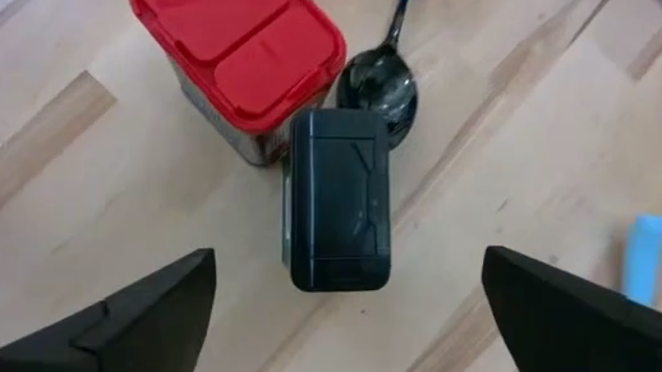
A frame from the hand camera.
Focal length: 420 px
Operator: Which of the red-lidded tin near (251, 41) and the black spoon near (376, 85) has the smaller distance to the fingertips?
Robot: The red-lidded tin
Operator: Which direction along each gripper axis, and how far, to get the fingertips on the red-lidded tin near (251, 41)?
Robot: Left: 0.030 m, up: 0.055 m, forward: 0.042 m
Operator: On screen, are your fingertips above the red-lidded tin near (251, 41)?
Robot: No
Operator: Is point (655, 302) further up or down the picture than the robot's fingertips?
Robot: Down
